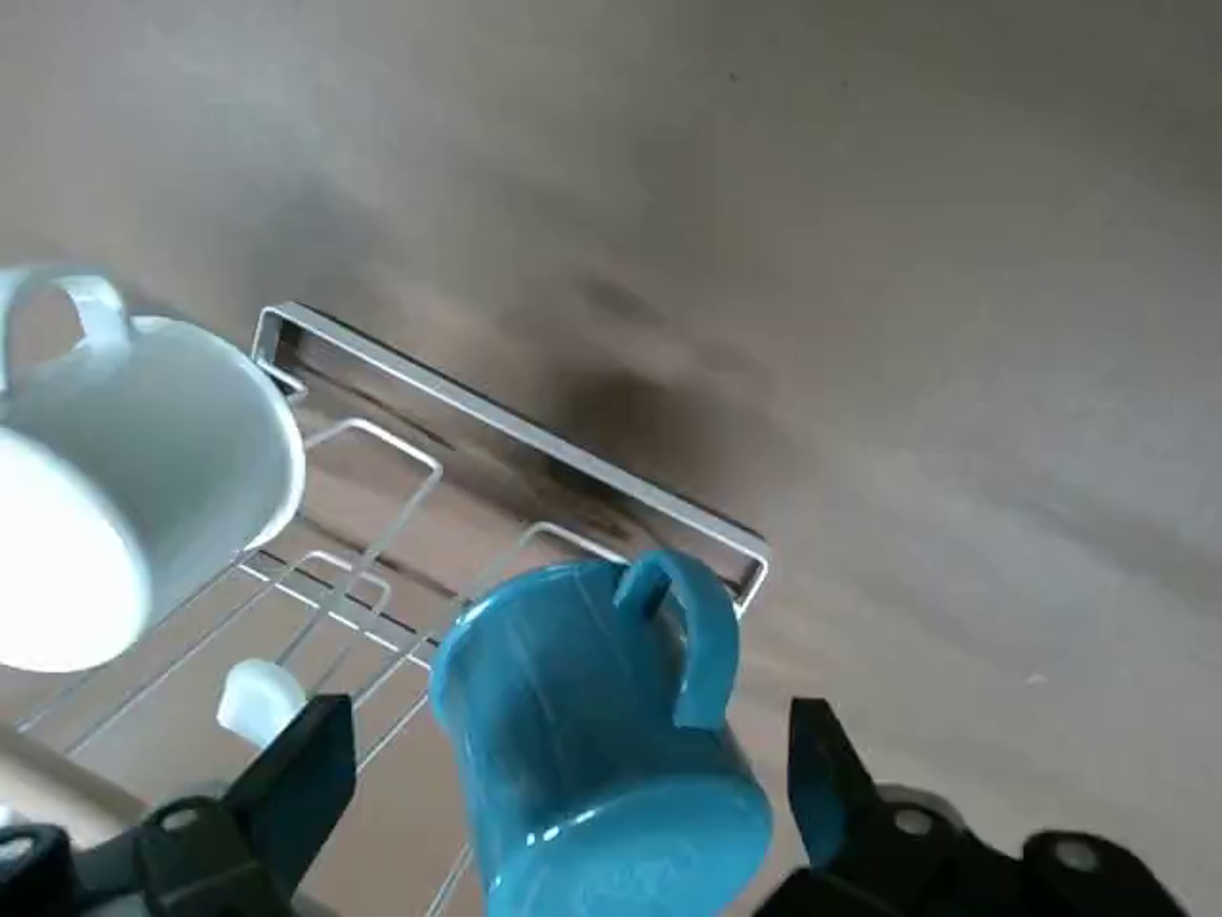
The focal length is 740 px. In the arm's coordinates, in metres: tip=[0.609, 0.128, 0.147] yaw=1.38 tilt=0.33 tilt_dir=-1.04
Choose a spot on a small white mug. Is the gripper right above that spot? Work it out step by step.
Small white mug: at (161, 459)
Spot straight below the gripper: (582, 694)
Error right in the image ~ -0.103 m
Error up in the image ~ 0.045 m
Image right, in the arm's axes = (cos(yaw), sin(yaw)) = (cos(1.38), sin(1.38)) = (0.190, 0.982)
Image up, in the arm's axes = (-sin(yaw), cos(yaw)) = (-0.982, 0.190)
Move = error right * image right + error up * image up = -0.103 * (0.190, 0.982) + 0.045 * (-0.982, 0.190) = (-0.064, -0.093) m
Goal = tip + move = (0.609, 0.128) + (-0.064, -0.093) = (0.545, 0.035) m
Distance to move = sqrt((-0.064)**2 + (-0.093)**2) = 0.113 m
Lined up (within 0.02 m)? 0.113 >= 0.02, so no
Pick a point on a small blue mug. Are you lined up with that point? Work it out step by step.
Small blue mug: at (615, 812)
Spot straight below the gripper: (582, 694)
Error right in the image ~ 0.012 m
Error up in the image ~ -0.012 m
Image right, in the arm's axes = (cos(yaw), sin(yaw)) = (cos(1.38), sin(1.38)) = (0.190, 0.982)
Image up, in the arm's axes = (-sin(yaw), cos(yaw)) = (-0.982, 0.190)
Move = error right * image right + error up * image up = 0.012 * (0.190, 0.982) + (-0.012) * (-0.982, 0.190) = (0.014, 0.010) m
Goal = tip + move = (0.609, 0.128) + (0.014, 0.010) = (0.623, 0.138) m
Distance to move = sqrt(0.014**2 + 0.010**2) = 0.017 m
Lined up (within 0.02 m)? 0.017 < 0.02, so yes
